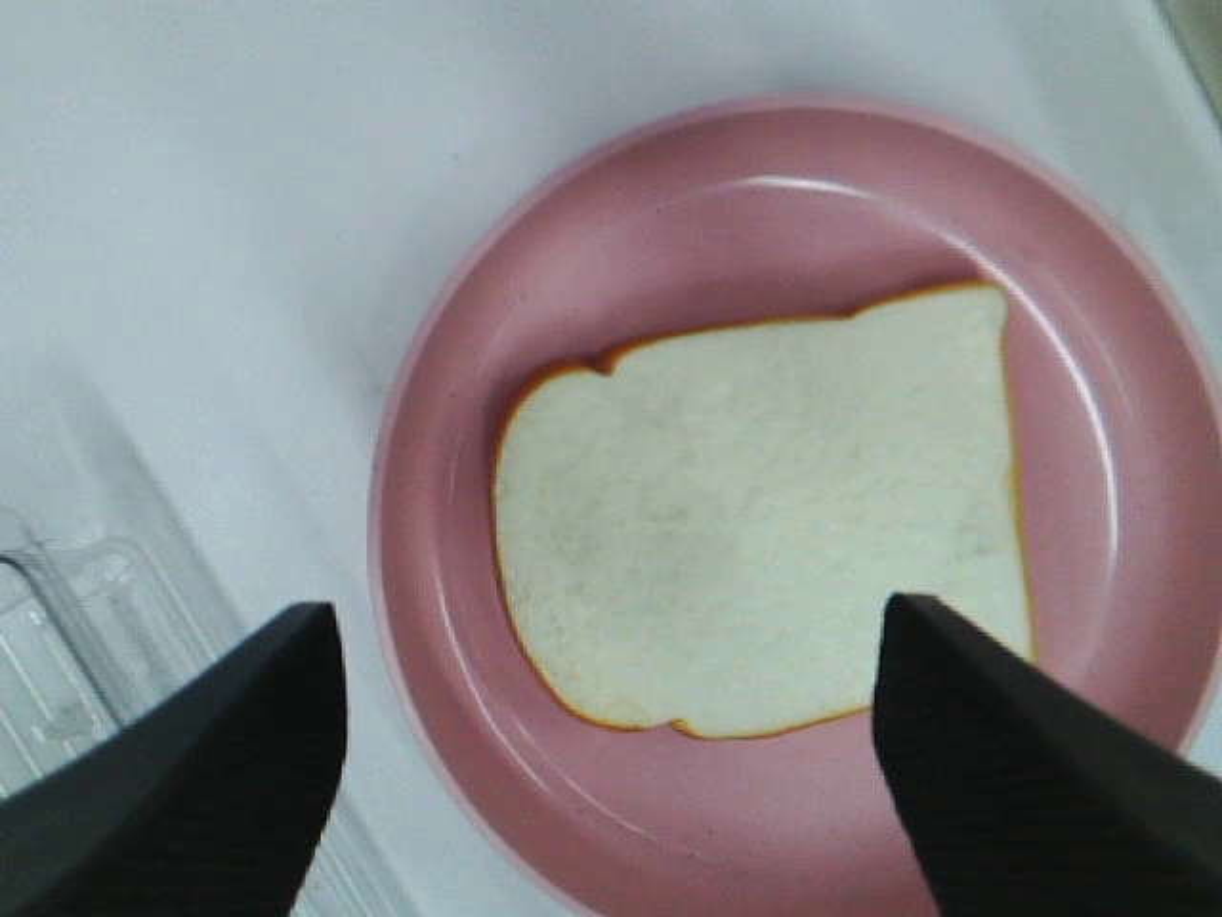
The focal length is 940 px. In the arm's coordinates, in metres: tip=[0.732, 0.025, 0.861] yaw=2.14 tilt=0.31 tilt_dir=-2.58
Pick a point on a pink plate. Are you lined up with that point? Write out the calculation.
Pink plate: pixel (804, 205)
Going straight down, the gripper lands at: (598, 525)
Offset right in the image ≈ 0.051 m
Offset up in the image ≈ 0.080 m
Image right, in the arm's axes = (cos(yaw), sin(yaw)) = (cos(2.14), sin(2.14)) = (-0.539, 0.842)
Image up, in the arm's axes = (-sin(yaw), cos(yaw)) = (-0.842, -0.539)
Move = offset right × image right + offset up × image up = 0.051 × (-0.539, 0.842) + 0.080 × (-0.842, -0.539) = (-0.095, 0.000) m
Goal = tip + move = (0.732, 0.025) + (-0.095, 0.000) = (0.637, 0.025) m
Length of the move = √((-0.095)² + 0.000²) = 0.095 m
Lined up (within 0.02 m)? 0.095 ≥ 0.02, so no
